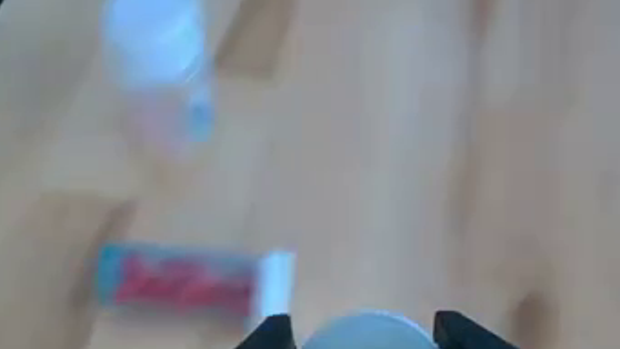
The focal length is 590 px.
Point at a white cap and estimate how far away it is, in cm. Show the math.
Location: (153, 9)
Edge pixels: (102, 29), (204, 29)
Apparent size = 204 - 102 = 102 px
Actual size ≈ 3.3 cm
Distance = focal length * actual size / apparent size = 590 * 3.3 / 102 = 19.1 cm
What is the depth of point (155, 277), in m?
0.207
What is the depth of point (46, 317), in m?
0.206
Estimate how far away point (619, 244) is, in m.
0.234
